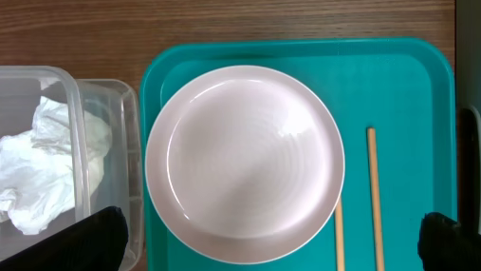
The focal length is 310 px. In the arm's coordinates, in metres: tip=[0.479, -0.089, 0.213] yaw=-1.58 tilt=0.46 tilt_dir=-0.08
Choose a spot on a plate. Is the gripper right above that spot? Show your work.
Plate: at (245, 163)
Where the gripper would land: (265, 148)
Gap right in the picture ≈ -0.020 m
Gap up in the picture ≈ -0.014 m
Picture right, in the arm's axes = (cos(yaw), sin(yaw)) = (cos(-1.58), sin(-1.58)) = (-0.009, -1.000)
Picture up, in the arm's axes = (-sin(yaw), cos(yaw)) = (1.000, -0.009)
Move = gap right · picture right + gap up · picture up = -0.020 · (-0.009, -1.000) + (-0.014) · (1.000, -0.009) = (-0.014, 0.020) m
New position = tip + move = (0.479, -0.089) + (-0.014, 0.020) = (0.465, -0.069) m
Length of the move = √((-0.014)² + 0.020²) = 0.024 m
Lined up (within 0.02 m)? 0.024 ≥ 0.02, so no
